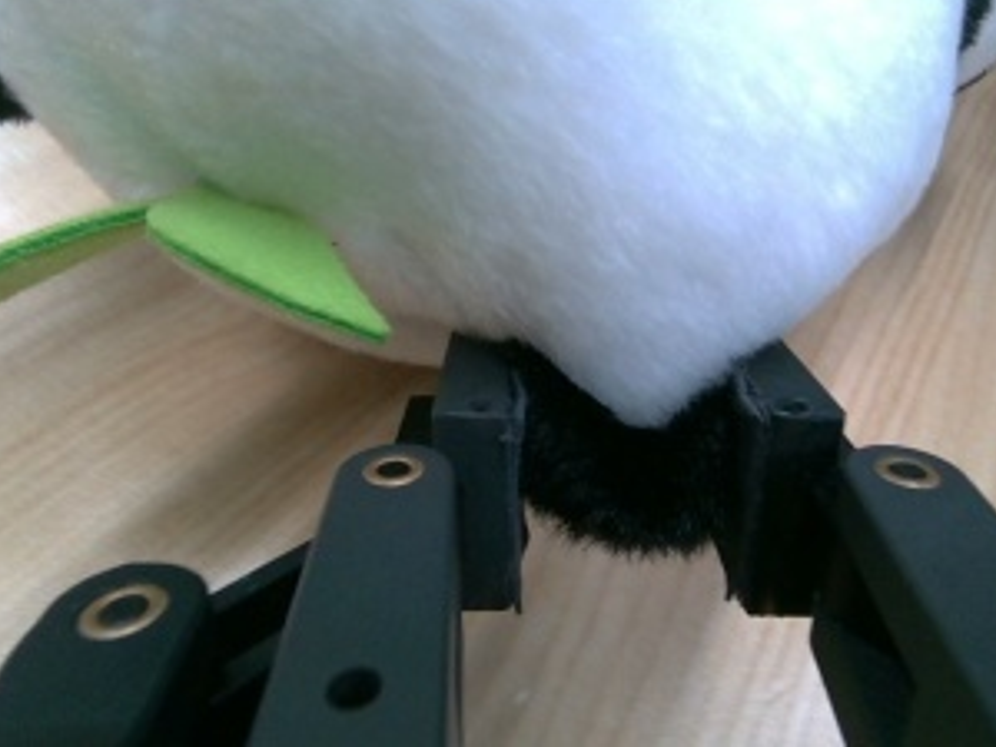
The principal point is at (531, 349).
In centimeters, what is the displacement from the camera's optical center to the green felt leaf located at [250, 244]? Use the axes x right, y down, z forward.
(-3.2, -1.2, 8.2)
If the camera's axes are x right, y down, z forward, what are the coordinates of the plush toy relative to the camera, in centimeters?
(0.5, -2.0, 7.5)
